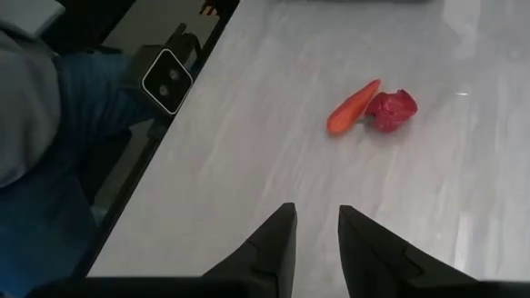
what correction lines the end effector up with the orange-red carrot-like stick at (353,107)? horizontal and vertical
Measure in metres. Return JSON. Use signs: + is left and up.
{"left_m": -0.033, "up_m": 0.019}
quick check: the red berry at (391,108) left or right of the tool tip
Return JSON.
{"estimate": "right"}
Give me the depth of the orange-red carrot-like stick at (353,107). Measure in metres. Return JSON.
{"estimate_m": 0.216}
Teleop check — nudging the hand 0.045 meters forward, would it still be short of the red berry at (391,108)? Return JSON.
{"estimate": true}
